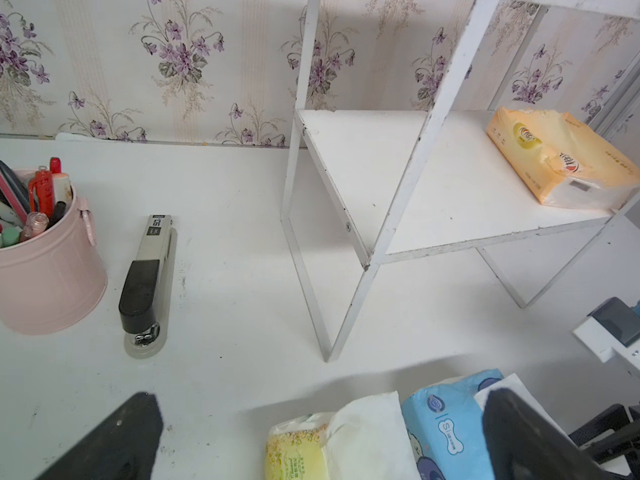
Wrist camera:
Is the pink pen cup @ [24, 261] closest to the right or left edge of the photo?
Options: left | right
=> left
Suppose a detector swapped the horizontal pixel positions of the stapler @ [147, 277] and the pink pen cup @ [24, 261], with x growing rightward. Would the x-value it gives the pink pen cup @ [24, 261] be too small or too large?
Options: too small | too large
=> too large
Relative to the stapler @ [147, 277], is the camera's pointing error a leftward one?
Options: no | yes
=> no
